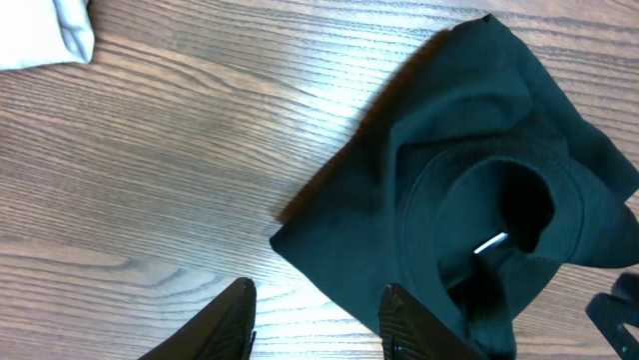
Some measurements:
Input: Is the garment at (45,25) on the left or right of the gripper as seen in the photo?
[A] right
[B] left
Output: B
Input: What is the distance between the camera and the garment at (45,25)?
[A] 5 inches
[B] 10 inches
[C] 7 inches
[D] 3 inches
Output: C
